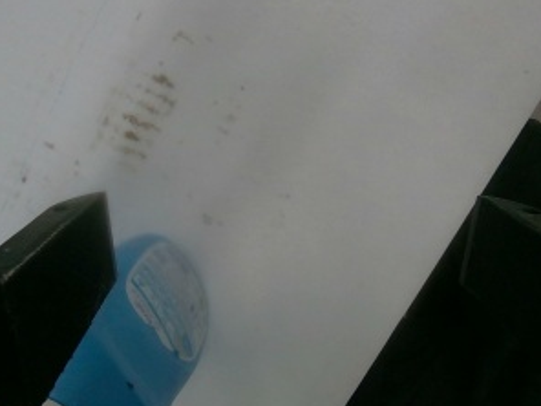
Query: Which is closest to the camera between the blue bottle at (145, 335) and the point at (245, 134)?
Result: blue bottle at (145, 335)
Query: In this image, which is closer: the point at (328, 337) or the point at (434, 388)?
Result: point at (328, 337)
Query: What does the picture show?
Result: A blue bottle-like object with a pale label lies on a white surface with brownish marks, between two black gripper fingers.
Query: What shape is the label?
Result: Roughly oval
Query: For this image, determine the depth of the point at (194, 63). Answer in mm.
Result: 276
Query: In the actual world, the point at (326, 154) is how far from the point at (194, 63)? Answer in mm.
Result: 113
